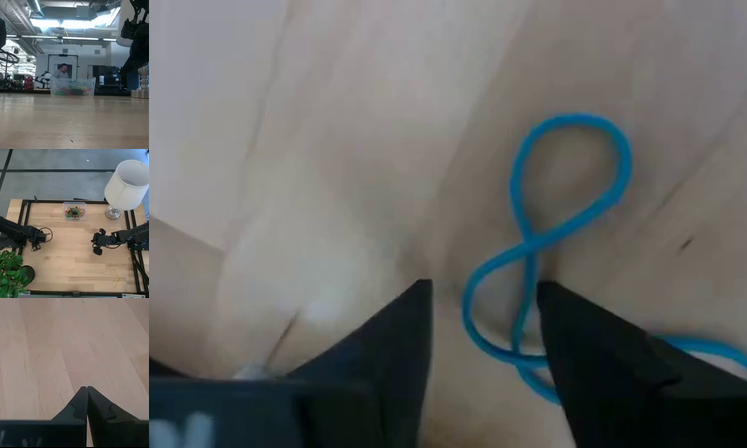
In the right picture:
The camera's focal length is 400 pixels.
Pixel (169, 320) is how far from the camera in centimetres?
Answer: 12
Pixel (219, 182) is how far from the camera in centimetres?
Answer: 10
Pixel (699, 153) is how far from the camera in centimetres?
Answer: 8
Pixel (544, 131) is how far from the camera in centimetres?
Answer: 8
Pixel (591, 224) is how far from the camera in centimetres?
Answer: 9
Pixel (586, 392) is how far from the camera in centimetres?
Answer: 8
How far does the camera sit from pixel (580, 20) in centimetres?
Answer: 8
